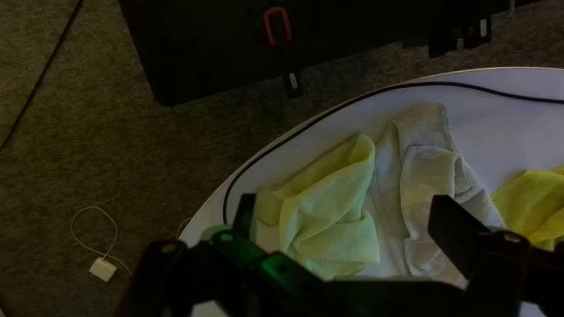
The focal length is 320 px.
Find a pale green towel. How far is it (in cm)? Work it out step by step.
Position in the image: (328, 218)
Edges: (305, 167), (367, 265)
Span in the image = √((367 − 305)² + (265 − 167)²) = 116 px
Physical span ≈ 21.7 cm
Distance = focal length × physical span / span in the image = 320 × 21.7 / 116 = 59.9 cm
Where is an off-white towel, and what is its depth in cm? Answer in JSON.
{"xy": [427, 185], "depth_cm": 53.2}
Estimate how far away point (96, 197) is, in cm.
142.2
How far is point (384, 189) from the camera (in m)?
0.568
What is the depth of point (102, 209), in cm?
143.8
